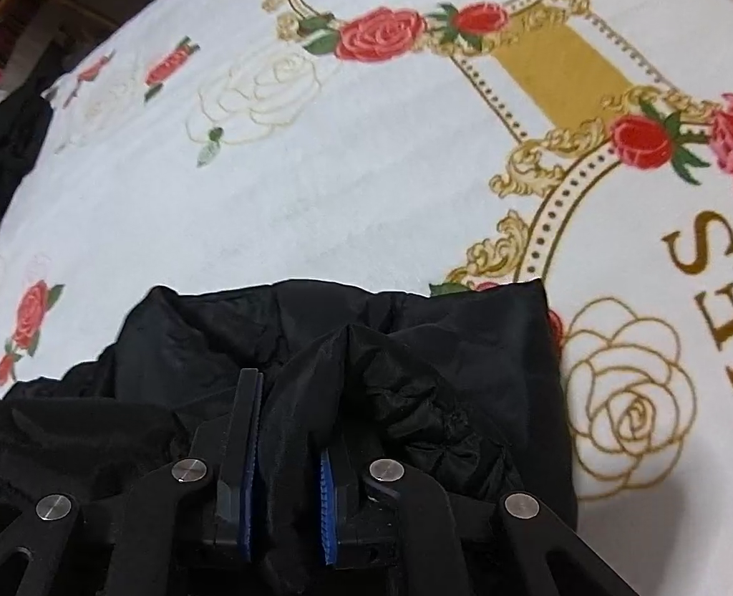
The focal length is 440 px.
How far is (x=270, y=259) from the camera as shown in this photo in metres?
0.320

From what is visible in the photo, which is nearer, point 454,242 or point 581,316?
point 581,316

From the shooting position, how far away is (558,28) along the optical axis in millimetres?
302

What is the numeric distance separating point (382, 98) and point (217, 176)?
167 millimetres

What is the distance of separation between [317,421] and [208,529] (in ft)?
0.119

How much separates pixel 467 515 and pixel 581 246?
21.1 centimetres

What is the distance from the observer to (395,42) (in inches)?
14.16

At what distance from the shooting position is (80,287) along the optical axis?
16.02 inches

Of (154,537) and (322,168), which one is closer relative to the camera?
(154,537)

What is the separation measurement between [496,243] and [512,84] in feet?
0.454

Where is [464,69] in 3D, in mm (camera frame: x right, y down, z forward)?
(88, -183, 320)

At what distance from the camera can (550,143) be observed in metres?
0.272

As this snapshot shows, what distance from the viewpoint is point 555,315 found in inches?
9.21

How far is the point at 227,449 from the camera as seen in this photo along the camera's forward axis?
0.278ft

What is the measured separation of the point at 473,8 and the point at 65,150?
649mm

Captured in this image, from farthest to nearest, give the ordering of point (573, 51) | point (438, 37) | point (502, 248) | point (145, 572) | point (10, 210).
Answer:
point (10, 210) → point (438, 37) → point (573, 51) → point (502, 248) → point (145, 572)

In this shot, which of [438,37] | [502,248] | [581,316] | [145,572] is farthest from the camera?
[438,37]

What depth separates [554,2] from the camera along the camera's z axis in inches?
12.25

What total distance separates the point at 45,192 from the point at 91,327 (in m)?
0.353

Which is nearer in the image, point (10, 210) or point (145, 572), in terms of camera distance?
point (145, 572)

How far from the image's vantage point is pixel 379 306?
0.788 feet

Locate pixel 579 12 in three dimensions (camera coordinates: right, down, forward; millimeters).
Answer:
(205, -244, 299)

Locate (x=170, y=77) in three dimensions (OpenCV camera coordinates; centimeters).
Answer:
(-26.1, -30.8, 51.0)
